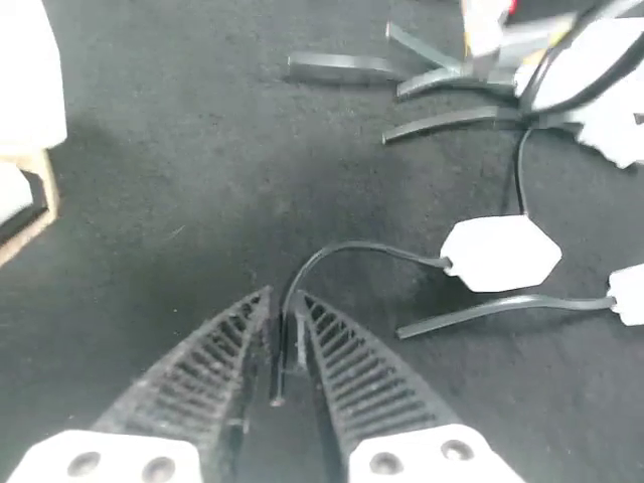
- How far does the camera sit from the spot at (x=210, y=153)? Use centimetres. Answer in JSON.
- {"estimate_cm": 19.8}
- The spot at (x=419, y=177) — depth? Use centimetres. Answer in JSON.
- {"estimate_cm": 22.5}
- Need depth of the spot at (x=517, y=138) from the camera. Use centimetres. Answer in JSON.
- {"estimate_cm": 25.0}
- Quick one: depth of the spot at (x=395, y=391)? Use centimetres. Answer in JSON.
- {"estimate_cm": 9.0}
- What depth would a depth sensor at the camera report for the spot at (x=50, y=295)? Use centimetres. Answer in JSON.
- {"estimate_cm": 16.6}
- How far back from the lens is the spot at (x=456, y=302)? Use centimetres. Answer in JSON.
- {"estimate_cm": 21.2}
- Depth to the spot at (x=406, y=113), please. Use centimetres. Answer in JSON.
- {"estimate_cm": 23.3}
